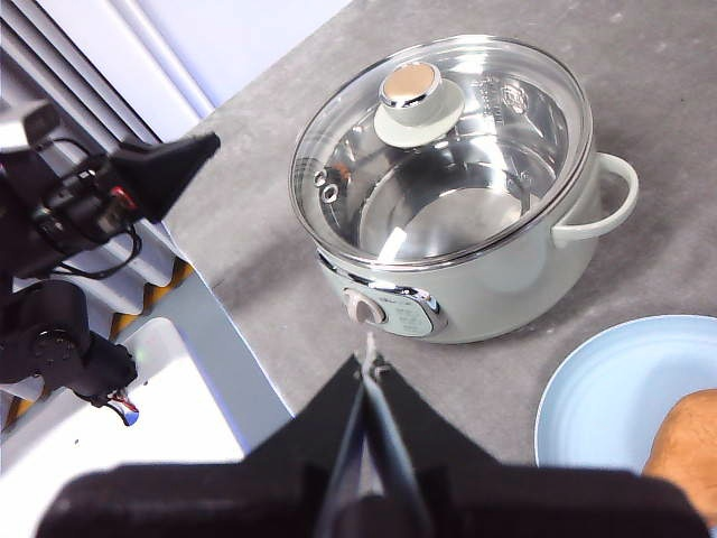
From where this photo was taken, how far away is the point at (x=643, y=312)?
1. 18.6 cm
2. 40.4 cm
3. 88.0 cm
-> 2. 40.4 cm
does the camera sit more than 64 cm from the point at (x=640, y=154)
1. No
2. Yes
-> 1. No
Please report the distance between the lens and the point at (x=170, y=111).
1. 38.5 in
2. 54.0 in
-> 2. 54.0 in
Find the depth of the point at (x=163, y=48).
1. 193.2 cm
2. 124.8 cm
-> 2. 124.8 cm
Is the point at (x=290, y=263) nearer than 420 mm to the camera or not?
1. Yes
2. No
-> 2. No
